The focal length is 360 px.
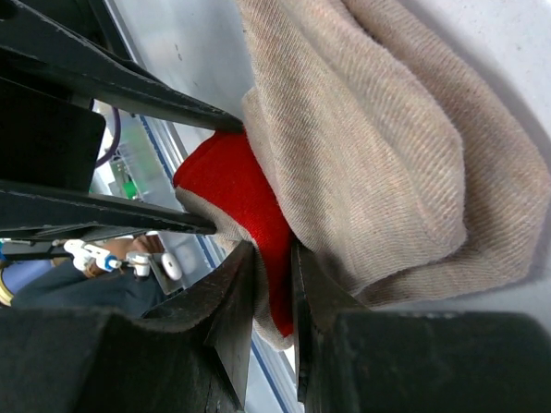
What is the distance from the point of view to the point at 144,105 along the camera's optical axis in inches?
5.22

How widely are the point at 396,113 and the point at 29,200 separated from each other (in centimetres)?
11.8

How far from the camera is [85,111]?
0.169m

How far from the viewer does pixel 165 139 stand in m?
0.321

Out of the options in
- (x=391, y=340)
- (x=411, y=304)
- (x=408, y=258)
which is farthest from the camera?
(x=411, y=304)

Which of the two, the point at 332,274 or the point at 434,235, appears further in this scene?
the point at 332,274

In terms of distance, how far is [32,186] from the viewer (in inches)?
4.87

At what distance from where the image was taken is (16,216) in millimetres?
121

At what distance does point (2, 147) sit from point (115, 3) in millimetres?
195

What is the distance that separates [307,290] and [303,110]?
4.7 cm

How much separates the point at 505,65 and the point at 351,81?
0.091 ft

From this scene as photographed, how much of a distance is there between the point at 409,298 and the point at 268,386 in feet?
0.928

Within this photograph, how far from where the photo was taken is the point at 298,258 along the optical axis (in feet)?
0.378

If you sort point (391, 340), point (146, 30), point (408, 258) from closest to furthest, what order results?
1. point (391, 340)
2. point (408, 258)
3. point (146, 30)

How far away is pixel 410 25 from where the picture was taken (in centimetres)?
6.9

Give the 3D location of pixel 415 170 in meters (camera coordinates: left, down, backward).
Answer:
(-0.027, -0.007, -0.069)

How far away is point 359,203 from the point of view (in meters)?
0.093

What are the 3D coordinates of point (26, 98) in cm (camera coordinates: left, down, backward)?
(10.0, -4.3, -14.7)

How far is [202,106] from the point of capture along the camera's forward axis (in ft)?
0.427

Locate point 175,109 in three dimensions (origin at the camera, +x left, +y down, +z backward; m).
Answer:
(0.036, -0.034, -0.129)

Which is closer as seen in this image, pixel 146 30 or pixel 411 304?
pixel 411 304

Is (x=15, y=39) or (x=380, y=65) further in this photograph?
(x=15, y=39)

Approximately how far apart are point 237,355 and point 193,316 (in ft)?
0.090
